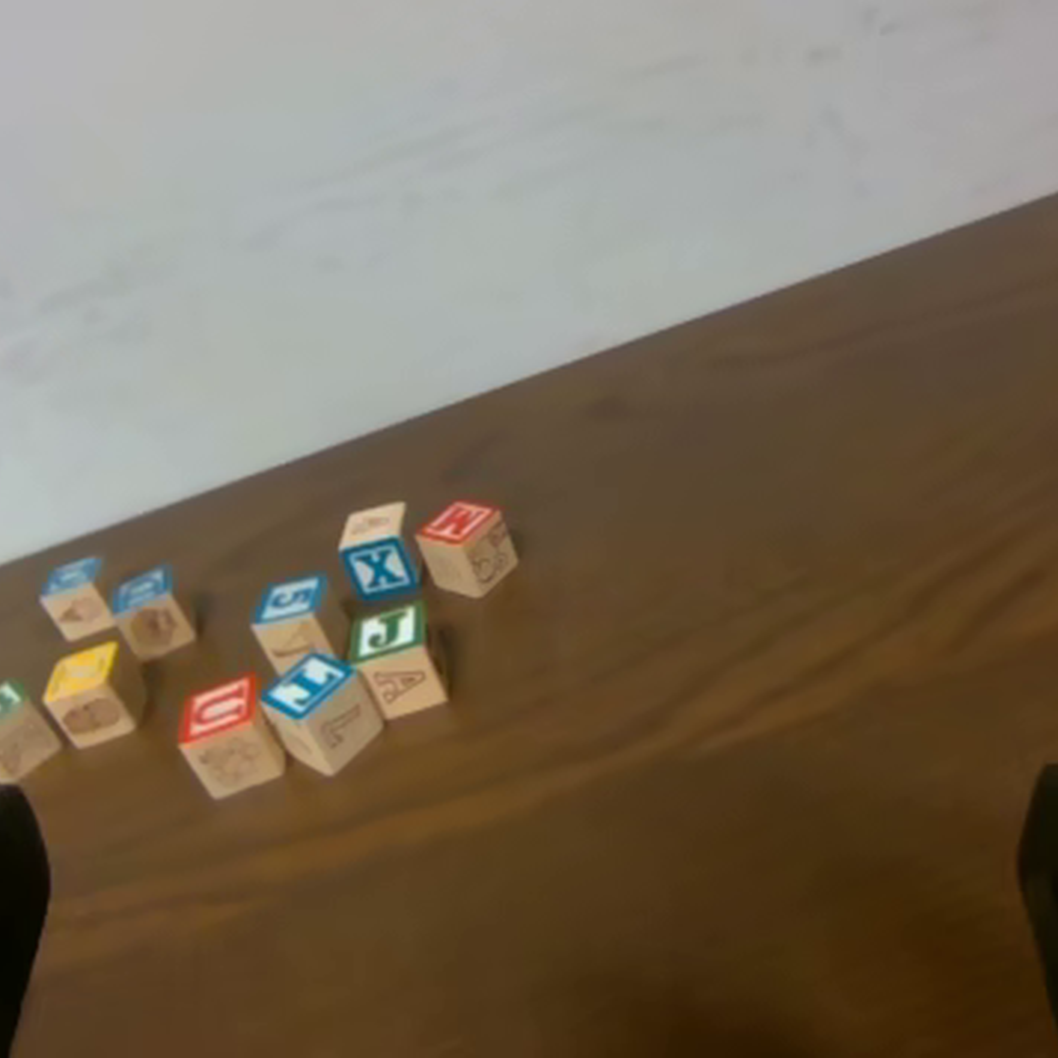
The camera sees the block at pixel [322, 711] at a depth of 35.4 cm.
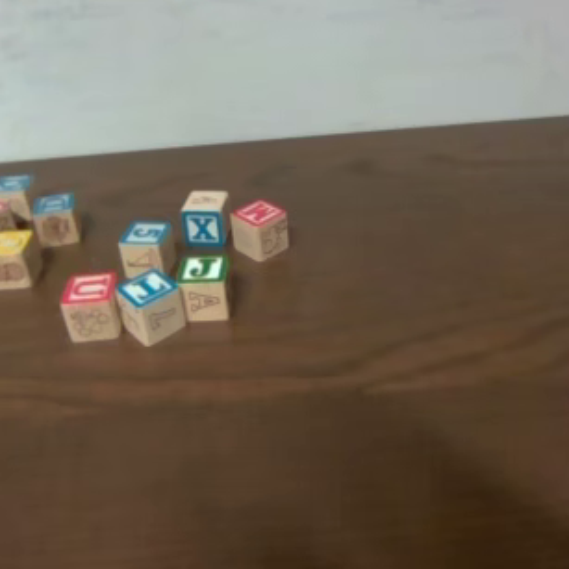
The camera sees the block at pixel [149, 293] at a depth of 35.8 cm.
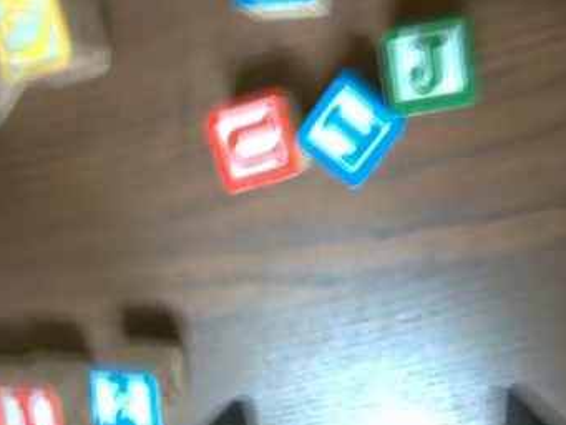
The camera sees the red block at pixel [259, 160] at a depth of 20.3 cm.
